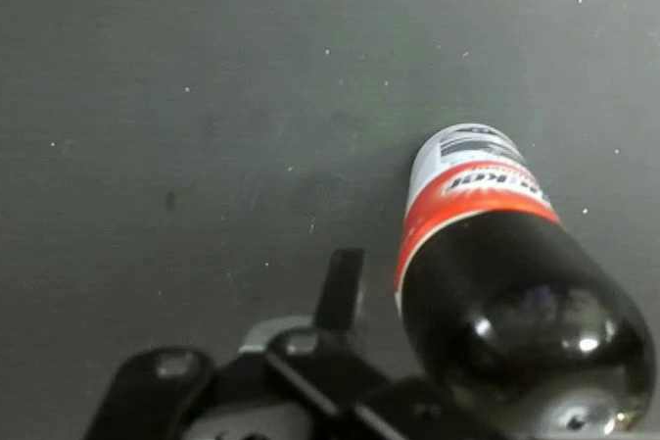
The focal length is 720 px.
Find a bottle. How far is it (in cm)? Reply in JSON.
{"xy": [523, 320], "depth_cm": 15.2}
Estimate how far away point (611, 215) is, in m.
0.34
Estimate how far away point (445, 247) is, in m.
0.18
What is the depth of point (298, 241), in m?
0.34
